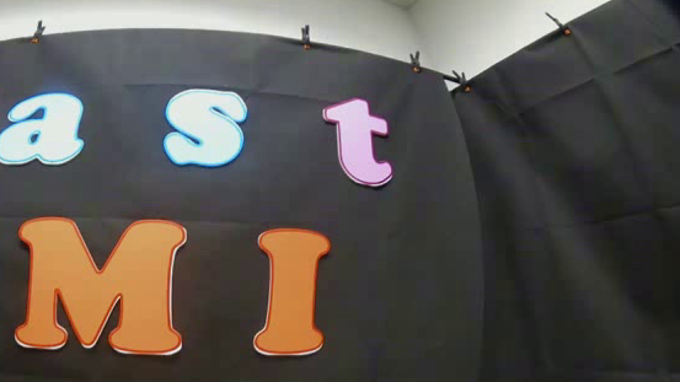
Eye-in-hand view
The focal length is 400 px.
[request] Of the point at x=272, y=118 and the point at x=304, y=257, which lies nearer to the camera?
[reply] The point at x=304, y=257
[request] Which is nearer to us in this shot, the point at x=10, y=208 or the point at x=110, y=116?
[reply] The point at x=10, y=208
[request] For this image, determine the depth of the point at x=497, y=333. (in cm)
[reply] 95.5 cm
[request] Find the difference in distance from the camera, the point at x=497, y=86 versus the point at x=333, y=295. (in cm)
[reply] 38.7 cm
